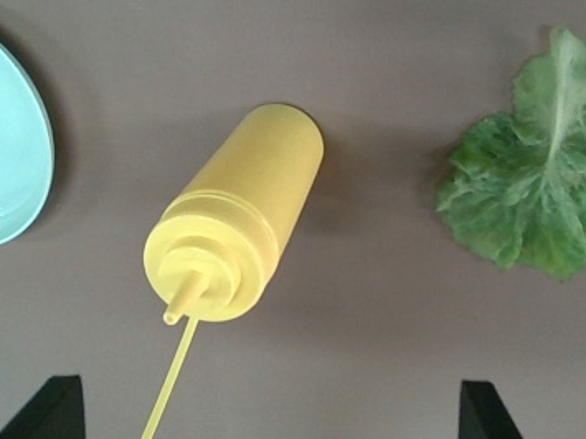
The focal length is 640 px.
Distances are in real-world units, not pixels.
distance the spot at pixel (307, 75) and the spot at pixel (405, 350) 235 millimeters
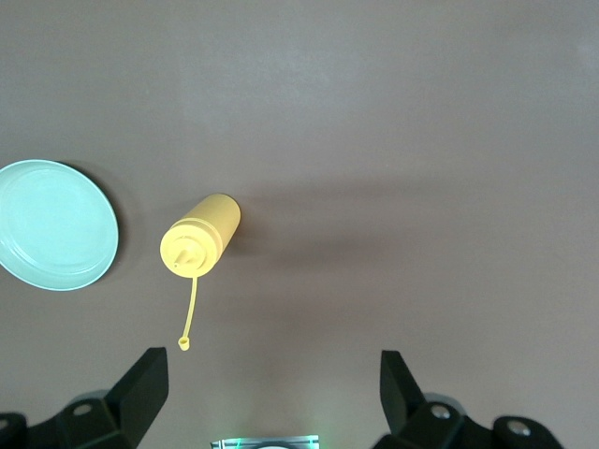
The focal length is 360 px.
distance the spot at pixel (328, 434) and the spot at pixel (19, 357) 558 millimeters
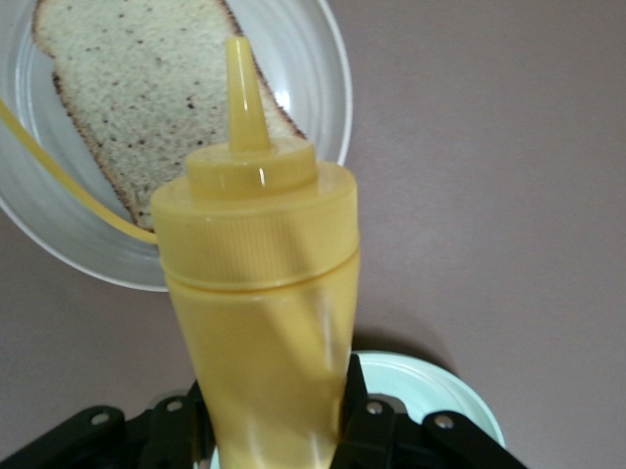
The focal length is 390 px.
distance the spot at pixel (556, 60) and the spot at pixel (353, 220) 157 millimeters
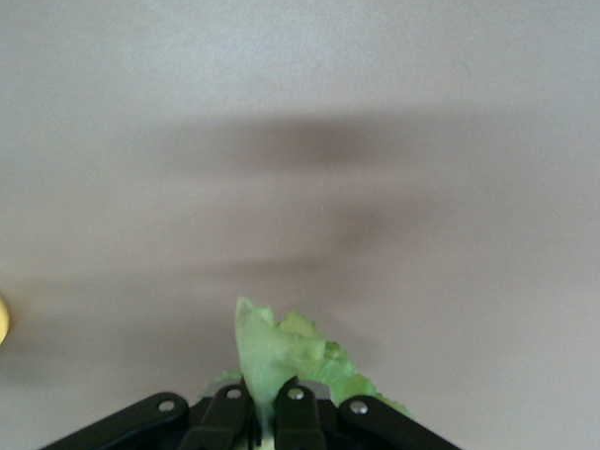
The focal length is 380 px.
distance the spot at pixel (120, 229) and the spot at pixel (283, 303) 117 millimeters
